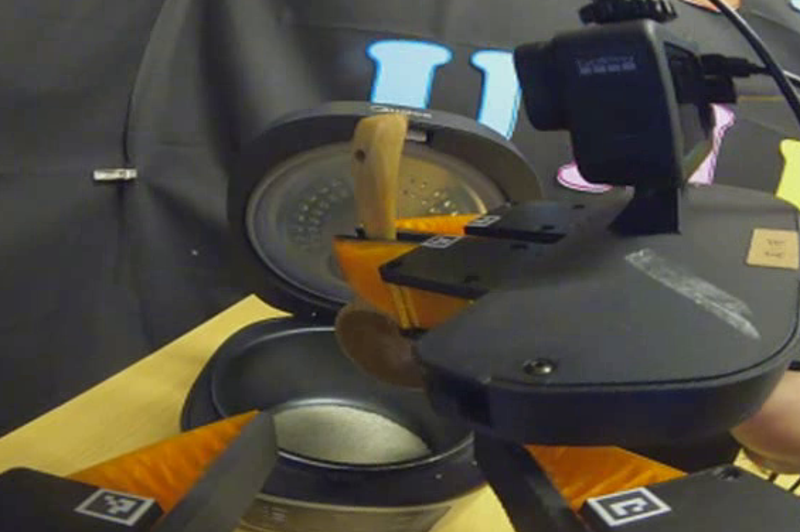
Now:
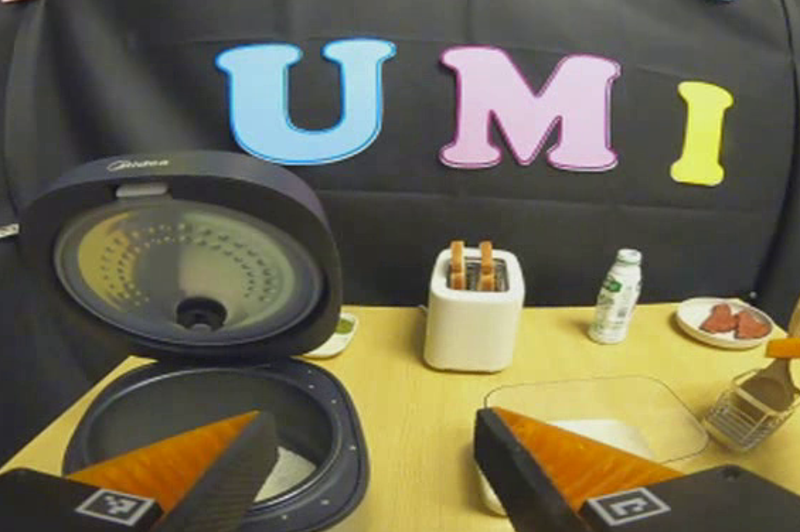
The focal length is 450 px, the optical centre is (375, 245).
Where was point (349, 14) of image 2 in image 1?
[500, 27]
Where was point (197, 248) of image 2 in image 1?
[408, 202]
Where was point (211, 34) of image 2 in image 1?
[365, 23]
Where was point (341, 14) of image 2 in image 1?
[493, 26]
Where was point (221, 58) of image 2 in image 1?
[373, 48]
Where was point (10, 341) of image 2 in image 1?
[87, 284]
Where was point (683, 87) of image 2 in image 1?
[784, 144]
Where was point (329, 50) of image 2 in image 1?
[477, 57]
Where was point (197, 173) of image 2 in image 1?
[459, 127]
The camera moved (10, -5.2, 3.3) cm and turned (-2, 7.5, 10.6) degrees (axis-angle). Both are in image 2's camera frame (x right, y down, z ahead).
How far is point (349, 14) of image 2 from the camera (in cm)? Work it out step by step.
Match in image 1: (500, 27)
Lens distortion: too large to triangulate
Depth by eye ≈ 73.1 cm
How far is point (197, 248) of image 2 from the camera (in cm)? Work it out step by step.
Match in image 1: (408, 202)
Lens distortion: too large to triangulate
Depth by eye ≈ 30.7 cm
